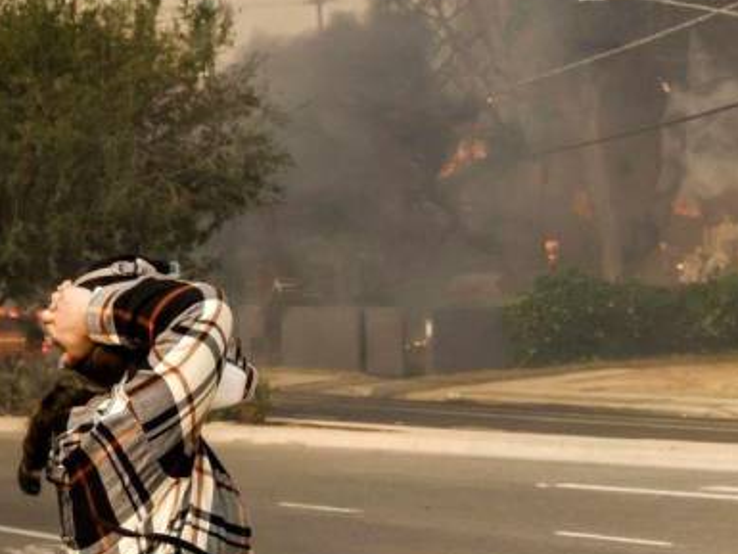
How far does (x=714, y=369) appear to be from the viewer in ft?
156

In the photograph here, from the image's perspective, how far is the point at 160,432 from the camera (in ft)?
11.9

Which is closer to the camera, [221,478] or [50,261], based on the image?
[221,478]

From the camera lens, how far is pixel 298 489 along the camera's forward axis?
2042 centimetres

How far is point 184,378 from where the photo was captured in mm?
3643

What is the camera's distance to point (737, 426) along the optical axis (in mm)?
31918

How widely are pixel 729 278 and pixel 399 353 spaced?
937 centimetres

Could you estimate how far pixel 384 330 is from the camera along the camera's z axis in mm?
54755

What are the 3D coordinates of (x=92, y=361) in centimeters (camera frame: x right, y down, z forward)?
(-53, 16, 390)

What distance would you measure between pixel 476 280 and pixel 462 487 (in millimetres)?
58801

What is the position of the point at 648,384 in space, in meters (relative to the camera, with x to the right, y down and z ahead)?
(6.06, 2.33, 43.79)

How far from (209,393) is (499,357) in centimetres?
5168

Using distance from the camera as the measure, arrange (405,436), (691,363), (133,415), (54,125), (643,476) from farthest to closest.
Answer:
(691,363), (54,125), (405,436), (643,476), (133,415)

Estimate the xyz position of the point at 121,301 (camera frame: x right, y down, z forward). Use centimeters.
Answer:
(-46, 5, 380)

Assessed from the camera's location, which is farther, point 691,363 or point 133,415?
point 691,363

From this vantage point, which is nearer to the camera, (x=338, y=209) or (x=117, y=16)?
(x=117, y=16)

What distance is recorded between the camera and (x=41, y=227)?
34558mm

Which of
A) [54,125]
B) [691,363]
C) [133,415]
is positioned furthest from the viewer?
[691,363]

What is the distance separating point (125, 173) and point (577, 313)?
22.3 meters

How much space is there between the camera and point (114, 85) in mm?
34197

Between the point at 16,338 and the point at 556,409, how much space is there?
40.7 ft

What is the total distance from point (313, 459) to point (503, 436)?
2.37 m

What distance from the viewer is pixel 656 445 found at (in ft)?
75.1
